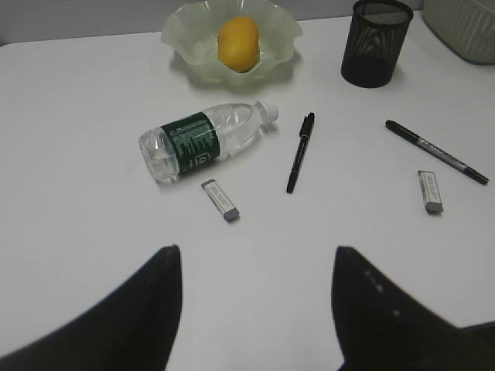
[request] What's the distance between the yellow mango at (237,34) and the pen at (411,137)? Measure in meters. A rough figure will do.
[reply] 0.28 meters
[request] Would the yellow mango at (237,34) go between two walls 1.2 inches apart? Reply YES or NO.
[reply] NO
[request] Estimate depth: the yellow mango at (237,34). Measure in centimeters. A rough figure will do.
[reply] 56 centimeters
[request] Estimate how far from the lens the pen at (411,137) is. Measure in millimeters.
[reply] 495 millimeters
